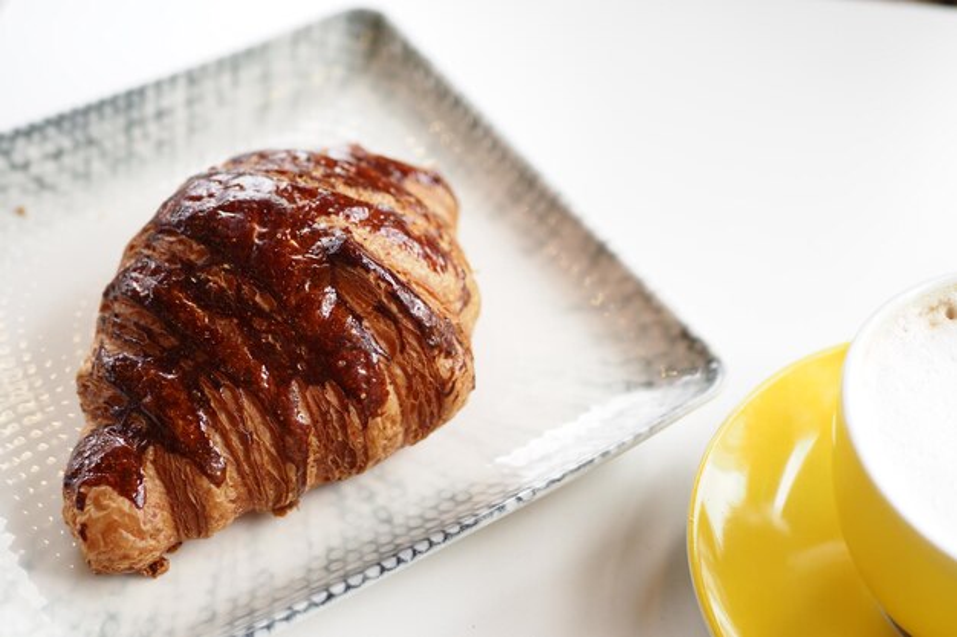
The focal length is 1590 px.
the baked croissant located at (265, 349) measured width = 0.087 m
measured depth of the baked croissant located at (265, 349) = 0.419 m
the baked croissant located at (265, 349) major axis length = 0.135 m
